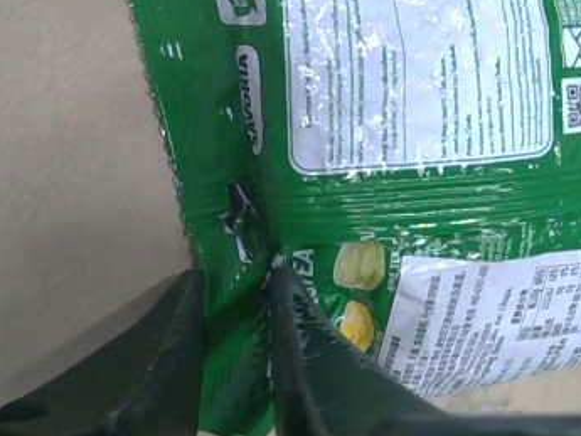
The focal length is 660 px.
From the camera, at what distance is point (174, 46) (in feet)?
0.422

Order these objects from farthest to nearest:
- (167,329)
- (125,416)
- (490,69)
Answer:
(490,69) > (167,329) > (125,416)

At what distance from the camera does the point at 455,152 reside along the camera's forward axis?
0.130 m

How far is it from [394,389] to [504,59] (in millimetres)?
76

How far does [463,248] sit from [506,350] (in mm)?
32

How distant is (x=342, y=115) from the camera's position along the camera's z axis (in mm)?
122

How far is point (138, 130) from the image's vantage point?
13.8 cm

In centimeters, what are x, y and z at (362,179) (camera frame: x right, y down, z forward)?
(1.4, -0.8, 12.6)

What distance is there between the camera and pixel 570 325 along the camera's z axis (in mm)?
155

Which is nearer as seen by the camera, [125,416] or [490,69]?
[125,416]

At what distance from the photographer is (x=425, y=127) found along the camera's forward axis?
0.127m

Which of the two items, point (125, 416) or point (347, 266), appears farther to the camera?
point (347, 266)

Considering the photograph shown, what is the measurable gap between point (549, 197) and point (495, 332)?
0.106 ft

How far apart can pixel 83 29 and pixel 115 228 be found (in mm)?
43

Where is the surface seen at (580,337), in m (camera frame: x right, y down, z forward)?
(0.068, 0.028, 0.158)

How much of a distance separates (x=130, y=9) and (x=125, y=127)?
24 millimetres

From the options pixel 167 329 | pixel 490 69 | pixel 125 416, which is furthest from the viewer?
pixel 490 69

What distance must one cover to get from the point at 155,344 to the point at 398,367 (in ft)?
0.214

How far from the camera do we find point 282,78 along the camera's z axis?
0.391 feet

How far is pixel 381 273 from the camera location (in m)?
0.133

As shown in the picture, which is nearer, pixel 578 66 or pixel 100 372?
pixel 100 372

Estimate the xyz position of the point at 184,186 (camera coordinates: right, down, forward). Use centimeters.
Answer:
(-2.3, -0.7, 14.1)

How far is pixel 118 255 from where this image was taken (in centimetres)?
14.4
